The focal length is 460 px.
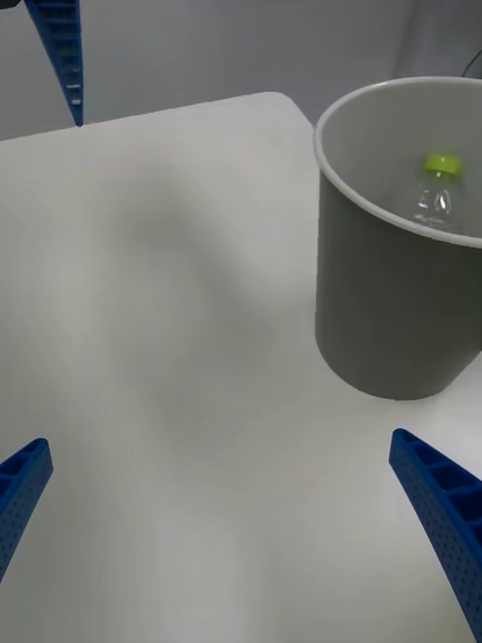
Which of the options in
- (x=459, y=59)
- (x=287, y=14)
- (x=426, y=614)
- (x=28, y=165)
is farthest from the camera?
(x=459, y=59)

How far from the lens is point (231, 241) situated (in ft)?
1.96

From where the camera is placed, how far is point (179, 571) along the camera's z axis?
0.36m

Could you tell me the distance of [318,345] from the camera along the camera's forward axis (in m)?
0.49

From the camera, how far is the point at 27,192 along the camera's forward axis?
66.9 cm

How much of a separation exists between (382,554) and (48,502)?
284mm

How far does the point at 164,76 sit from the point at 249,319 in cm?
139.3

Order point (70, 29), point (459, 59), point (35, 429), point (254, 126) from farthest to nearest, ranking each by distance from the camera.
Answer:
point (459, 59)
point (254, 126)
point (35, 429)
point (70, 29)

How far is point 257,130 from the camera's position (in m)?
0.76

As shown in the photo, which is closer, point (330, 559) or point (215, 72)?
point (330, 559)

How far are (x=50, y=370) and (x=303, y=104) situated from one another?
1721mm

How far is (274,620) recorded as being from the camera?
1.126 feet

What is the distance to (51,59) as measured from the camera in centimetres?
27.7

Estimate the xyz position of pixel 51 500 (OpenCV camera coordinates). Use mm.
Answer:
(-166, 157, 393)

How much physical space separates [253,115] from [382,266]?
580 mm

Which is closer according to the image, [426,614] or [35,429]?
[426,614]

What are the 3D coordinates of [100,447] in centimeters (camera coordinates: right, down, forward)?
(-13.2, 11.8, 42.5)

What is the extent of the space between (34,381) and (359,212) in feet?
1.19

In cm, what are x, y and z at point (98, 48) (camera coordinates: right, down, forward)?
(-46.5, -89.0, 144.4)

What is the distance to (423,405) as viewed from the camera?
45.1cm

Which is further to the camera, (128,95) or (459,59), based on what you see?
(459,59)

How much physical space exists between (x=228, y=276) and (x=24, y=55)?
132.3 centimetres

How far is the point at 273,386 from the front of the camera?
46.5cm
